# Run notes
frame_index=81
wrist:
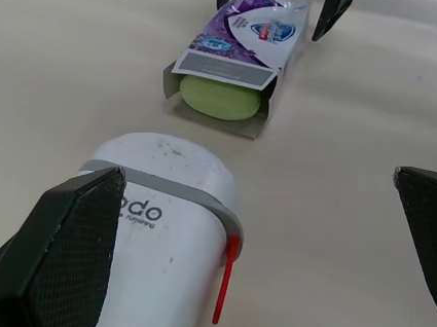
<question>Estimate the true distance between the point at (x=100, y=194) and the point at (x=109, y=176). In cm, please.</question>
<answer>1.0</answer>
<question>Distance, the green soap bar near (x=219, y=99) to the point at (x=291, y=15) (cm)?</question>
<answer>9.9</answer>
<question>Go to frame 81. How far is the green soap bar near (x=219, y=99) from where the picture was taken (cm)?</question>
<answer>24.7</answer>
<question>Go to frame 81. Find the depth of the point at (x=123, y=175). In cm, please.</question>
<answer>10.6</answer>
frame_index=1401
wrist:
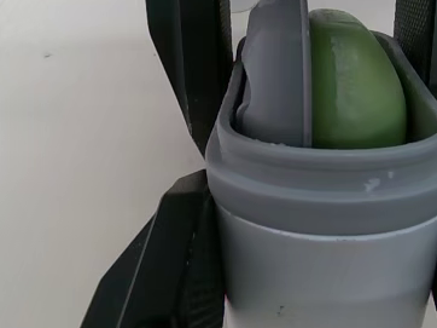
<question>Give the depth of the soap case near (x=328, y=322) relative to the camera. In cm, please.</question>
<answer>7.7</answer>
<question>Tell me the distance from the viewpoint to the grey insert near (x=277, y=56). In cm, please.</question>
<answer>7.4</answer>
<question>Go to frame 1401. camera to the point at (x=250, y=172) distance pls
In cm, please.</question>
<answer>7.1</answer>
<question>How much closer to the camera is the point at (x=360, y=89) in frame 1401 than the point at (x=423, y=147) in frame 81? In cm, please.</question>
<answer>18.0</answer>
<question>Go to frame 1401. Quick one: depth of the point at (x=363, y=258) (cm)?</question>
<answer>6.9</answer>
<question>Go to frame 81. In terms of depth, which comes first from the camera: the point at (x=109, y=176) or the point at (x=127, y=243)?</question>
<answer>point at (x=109, y=176)</answer>
